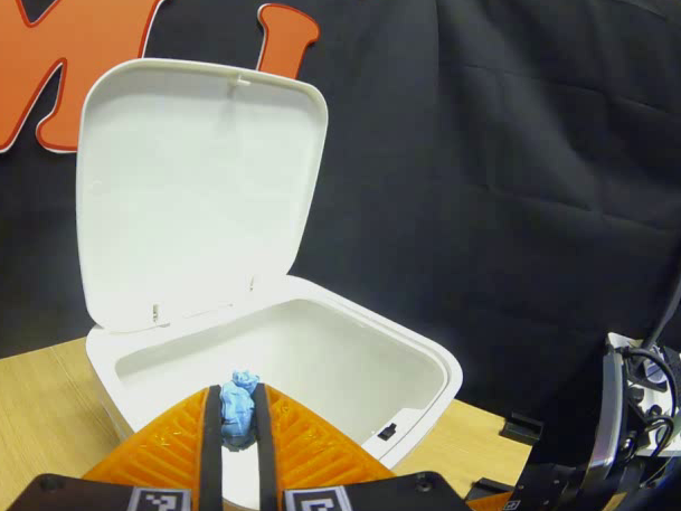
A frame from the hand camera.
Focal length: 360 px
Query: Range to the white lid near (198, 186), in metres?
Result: Approx. 0.210 m.
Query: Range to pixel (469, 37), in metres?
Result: Approx. 0.739 m.
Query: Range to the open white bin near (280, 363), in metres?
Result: Approx. 0.337 m.
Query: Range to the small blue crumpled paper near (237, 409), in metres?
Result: Approx. 0.120 m.
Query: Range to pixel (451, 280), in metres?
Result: Approx. 0.841 m.
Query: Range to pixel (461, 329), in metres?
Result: Approx. 0.836 m.
